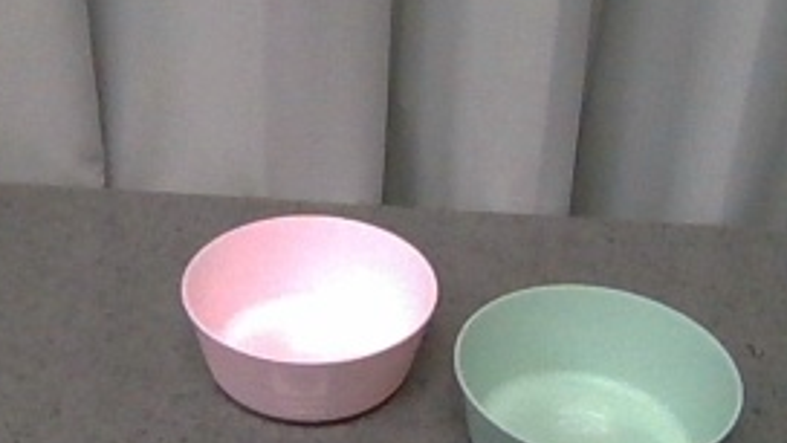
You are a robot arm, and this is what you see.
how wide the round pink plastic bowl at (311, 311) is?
My estimate is 11.1 cm.
